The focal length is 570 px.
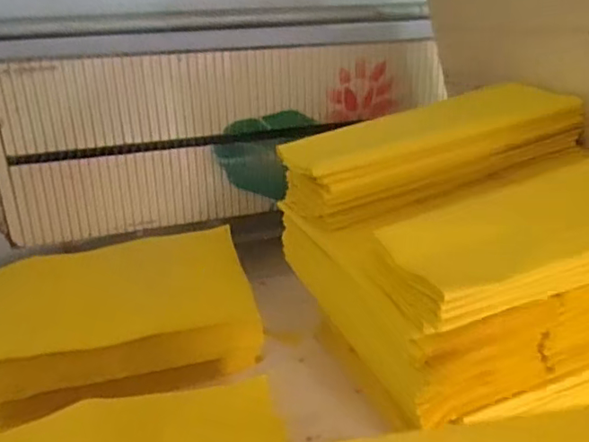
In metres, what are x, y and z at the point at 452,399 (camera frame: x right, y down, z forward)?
(0.138, 0.155, 0.491)

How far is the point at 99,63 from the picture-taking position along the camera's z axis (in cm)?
93.9

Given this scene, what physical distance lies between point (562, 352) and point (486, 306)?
0.14 m

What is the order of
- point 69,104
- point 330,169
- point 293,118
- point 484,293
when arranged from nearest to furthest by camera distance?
point 484,293
point 330,169
point 69,104
point 293,118

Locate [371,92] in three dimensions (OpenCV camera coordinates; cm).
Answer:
(14.6, -24.4, 107.7)

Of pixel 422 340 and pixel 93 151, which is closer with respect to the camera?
pixel 422 340

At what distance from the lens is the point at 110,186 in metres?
0.99

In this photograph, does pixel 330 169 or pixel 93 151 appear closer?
pixel 330 169

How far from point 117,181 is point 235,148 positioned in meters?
0.21

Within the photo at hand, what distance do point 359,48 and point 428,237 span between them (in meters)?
0.62

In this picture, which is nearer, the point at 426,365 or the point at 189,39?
the point at 426,365

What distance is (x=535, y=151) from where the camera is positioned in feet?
2.43

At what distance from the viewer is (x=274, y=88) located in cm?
101.8

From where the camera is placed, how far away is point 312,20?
1.04m

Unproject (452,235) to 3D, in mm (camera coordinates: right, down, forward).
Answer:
(146, 14, 525)

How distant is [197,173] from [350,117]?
308mm

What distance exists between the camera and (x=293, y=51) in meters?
1.01

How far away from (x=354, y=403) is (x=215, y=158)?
1.626ft

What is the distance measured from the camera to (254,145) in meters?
1.04

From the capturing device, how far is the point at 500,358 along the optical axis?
49.6 cm

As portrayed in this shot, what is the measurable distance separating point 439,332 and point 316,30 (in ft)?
2.43

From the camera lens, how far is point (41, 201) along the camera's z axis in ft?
3.13

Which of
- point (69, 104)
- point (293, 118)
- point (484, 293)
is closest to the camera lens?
point (484, 293)
